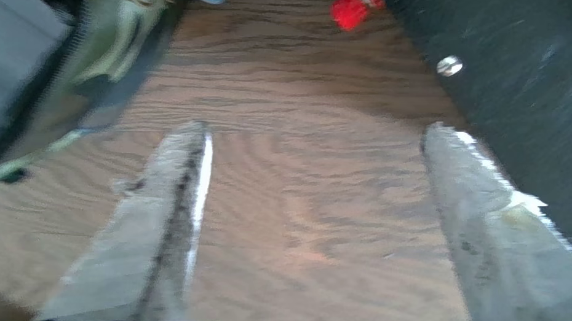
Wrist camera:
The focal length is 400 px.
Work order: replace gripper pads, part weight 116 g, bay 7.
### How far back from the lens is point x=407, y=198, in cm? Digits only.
36.6

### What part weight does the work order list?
The work order lists a part weight of 116 g.

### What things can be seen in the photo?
Two grey gripper fingers, a wood-grain surface, a green and dark fabric item, a black panel with a shiny round spot, a small red object, and a bit of something pale blue

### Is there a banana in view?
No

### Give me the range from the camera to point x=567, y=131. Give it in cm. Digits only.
18.0

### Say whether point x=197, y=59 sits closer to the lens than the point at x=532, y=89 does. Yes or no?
No.

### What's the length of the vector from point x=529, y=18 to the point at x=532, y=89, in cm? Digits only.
3.1

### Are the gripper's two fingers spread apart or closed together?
Spread apart

